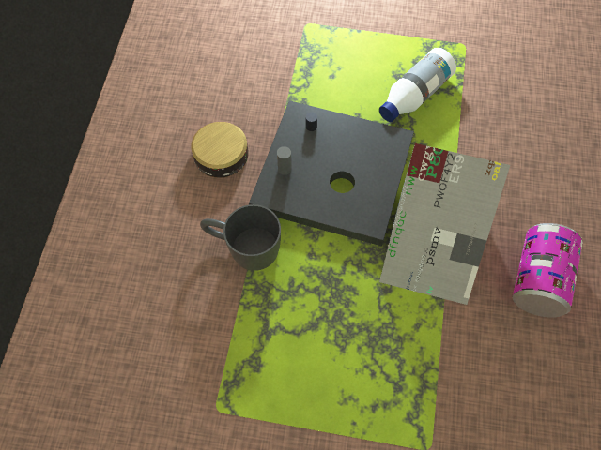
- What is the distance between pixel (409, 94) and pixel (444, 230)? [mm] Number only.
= 247
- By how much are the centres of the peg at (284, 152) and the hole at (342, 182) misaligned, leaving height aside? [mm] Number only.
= 89
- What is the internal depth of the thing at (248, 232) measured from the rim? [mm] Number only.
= 60
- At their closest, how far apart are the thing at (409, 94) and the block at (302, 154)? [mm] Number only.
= 8
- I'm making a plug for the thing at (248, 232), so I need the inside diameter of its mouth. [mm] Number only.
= 74
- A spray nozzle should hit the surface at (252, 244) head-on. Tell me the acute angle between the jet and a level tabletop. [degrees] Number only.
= 90
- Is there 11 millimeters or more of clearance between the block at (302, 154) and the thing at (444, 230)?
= No.
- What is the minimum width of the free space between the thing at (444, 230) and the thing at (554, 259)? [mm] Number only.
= 53
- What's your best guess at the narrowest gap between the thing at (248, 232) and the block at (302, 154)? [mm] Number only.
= 22
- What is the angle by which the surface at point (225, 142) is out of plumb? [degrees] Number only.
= 90
